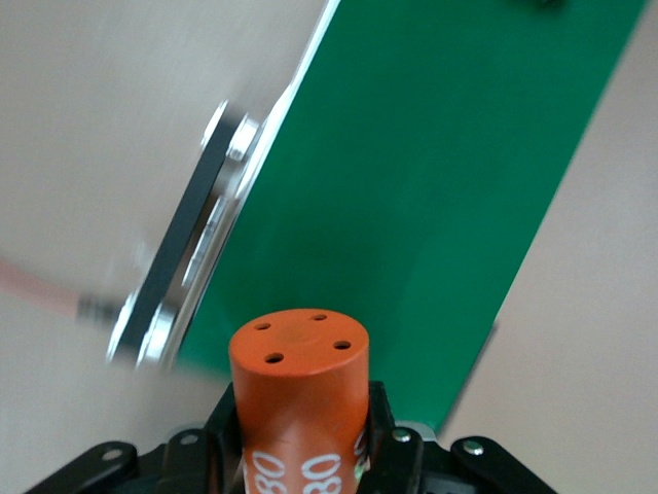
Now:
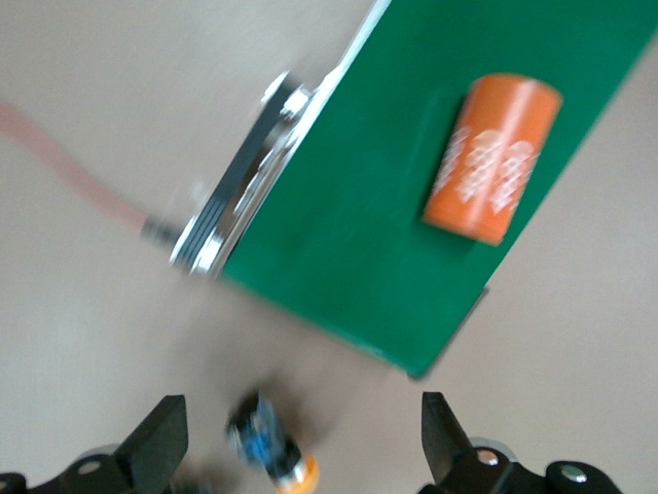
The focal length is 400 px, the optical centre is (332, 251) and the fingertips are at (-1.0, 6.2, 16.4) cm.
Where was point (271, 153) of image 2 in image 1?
[220, 204]
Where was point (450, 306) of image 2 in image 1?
[459, 351]
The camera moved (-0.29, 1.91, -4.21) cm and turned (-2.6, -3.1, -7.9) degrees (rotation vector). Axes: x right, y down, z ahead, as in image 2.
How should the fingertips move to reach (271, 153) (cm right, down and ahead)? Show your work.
In image 1: (220, 204)
Lens distortion: small
With the camera's turn undone = (220, 204) rotated by (2.6, 3.1, 7.9) degrees = (251, 173)
Disparity in x = 251 - 271 = -20 px
Pixels from centre = 251 - 332 = -81 px
Depth = (focal length · move right - pixels from centre · move ahead) / disparity = (400 · (-0.29) - (-81) · (-4.21)) / (-20) = (-116 - 341.01) / (-20) = -457.01 / (-20) = 22.9 cm
Right of the camera = (x - centre x) · depth / focal length = (271 - 332) · 22.9 / 400 = -3.5 cm
Down from the camera = (y - centre y) · depth / focal length = (153 - 251) · 22.9 / 400 = -5.6 cm
From the fingertips = (right, down, depth) - fingertips = (-3.5, -5.6, 22.9) - (-1.0, 6.2, 16.4) = (-2.5, -11.8, 6.5) cm
Would the fingertips close on that exact spot? no
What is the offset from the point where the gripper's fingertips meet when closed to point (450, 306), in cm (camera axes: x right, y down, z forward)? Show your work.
In image 1: (459, 351)
Lens distortion: small
With the camera's turn undone = (459, 351) rotated by (2.6, 3.1, 7.9) degrees = (468, 352)
Disparity in y = 352 - 306 = 46 px
Pixels from centre = 352 - 251 = 101 px
Depth = (focal length · move down - pixels from centre · move ahead) / disparity = (400 · 1.91 - 101 · (-4.21)) / 46 = (764 - (-425.21)) / 46 = 1189.21 / 46 = 25.9 cm
Right of the camera = (x - centre x) · depth / focal length = (450 - 332) · 25.9 / 400 = 7.6 cm
Down from the camera = (y - centre y) · depth / focal length = (306 - 251) · 25.9 / 400 = 3.6 cm
From the fingertips = (right, down, depth) - fingertips = (7.6, 3.6, 25.9) - (-1.0, 6.2, 16.4) = (8.6, -2.6, 9.5) cm
Would the fingertips close on that exact spot? no
